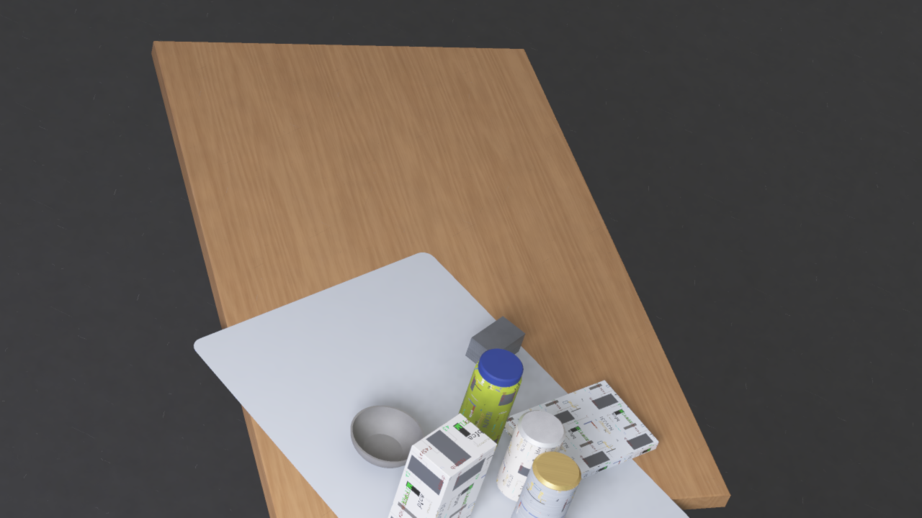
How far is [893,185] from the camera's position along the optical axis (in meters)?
4.921

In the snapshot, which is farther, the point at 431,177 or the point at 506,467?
the point at 431,177

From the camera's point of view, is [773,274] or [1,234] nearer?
[1,234]

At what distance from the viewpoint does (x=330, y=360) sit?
8.893 feet

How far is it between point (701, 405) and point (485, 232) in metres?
1.310

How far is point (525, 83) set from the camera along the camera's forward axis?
330.4 cm

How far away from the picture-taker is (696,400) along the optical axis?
4166 millimetres

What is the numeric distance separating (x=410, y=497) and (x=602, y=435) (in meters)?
0.370

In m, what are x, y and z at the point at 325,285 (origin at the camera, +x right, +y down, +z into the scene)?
(-0.199, 0.039, 2.820)

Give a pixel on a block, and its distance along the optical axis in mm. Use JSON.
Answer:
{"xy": [495, 339], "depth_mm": 2767}

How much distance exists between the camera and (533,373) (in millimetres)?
2790

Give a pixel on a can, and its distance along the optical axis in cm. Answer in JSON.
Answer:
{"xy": [526, 447], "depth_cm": 253.0}

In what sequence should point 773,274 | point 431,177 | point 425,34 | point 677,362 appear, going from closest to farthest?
1. point 431,177
2. point 677,362
3. point 773,274
4. point 425,34

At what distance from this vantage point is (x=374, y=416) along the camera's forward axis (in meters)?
2.623

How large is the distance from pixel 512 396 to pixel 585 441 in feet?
0.571

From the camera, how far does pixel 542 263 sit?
297.1cm

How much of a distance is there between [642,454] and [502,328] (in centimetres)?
27.2

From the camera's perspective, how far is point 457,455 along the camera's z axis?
2416 millimetres

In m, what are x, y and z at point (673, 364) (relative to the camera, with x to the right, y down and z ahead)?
(0.467, 0.232, 4.232)
